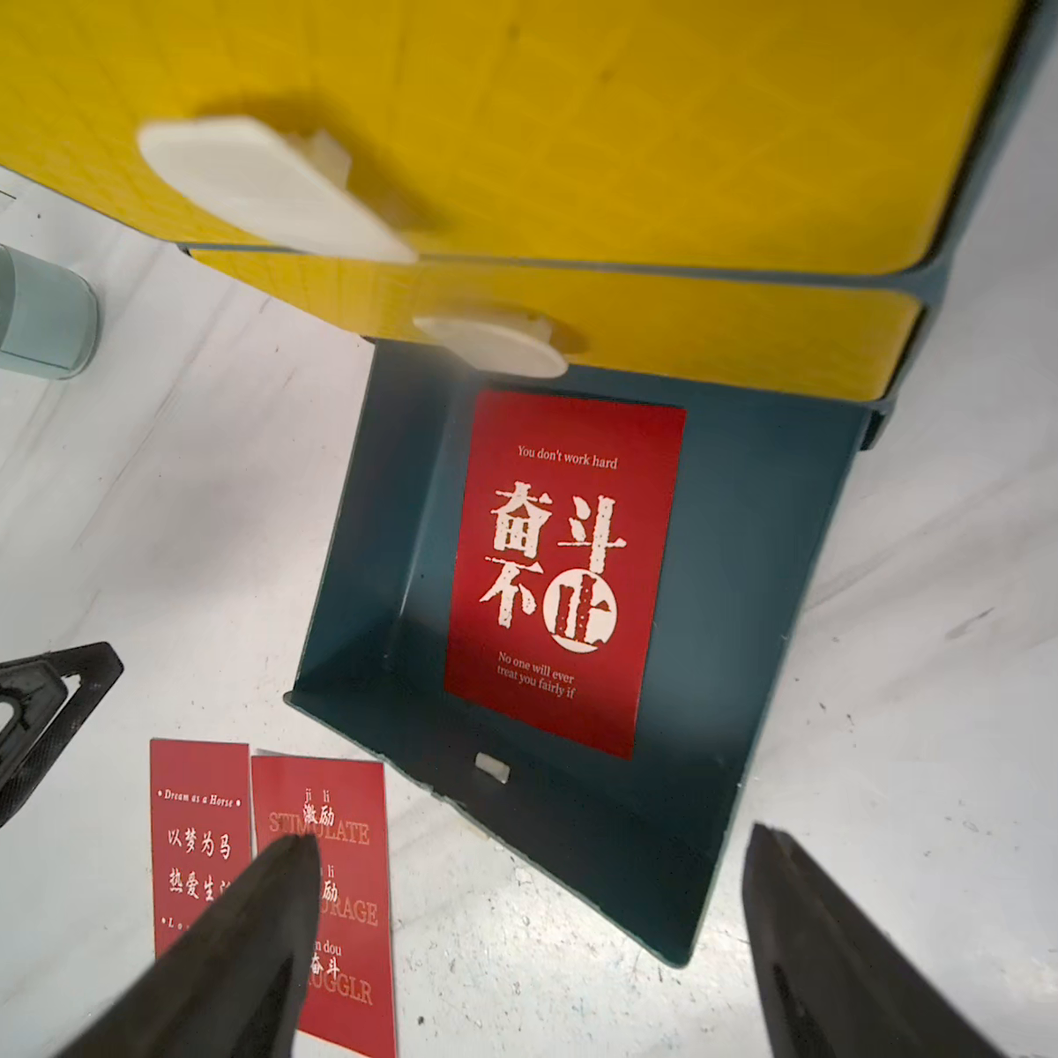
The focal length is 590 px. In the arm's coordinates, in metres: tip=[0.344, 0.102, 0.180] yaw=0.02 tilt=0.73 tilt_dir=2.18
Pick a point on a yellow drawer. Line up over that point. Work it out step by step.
Yellow drawer: pixel (757, 336)
Spot straight below the gripper: (711, 712)
Offset right in the picture: about 0.033 m
Offset up in the picture: about 0.091 m
Picture right, in the arm's axes = (cos(yaw), sin(yaw)) = (cos(0.02), sin(0.02)) = (1.000, 0.020)
Picture up, in the arm's axes = (-sin(yaw), cos(yaw)) = (-0.020, 1.000)
Move = offset right * picture right + offset up * picture up = 0.033 * (1.000, 0.020) + 0.091 * (-0.020, 1.000) = (0.031, 0.092) m
Target = tip + move = (0.344, 0.102) + (0.031, 0.092) = (0.375, 0.194) m
Length of the move = sqrt(0.031^2 + 0.092^2) = 0.097 m
Lined up already (within 0.02 m)? 0.097 >= 0.02, so no
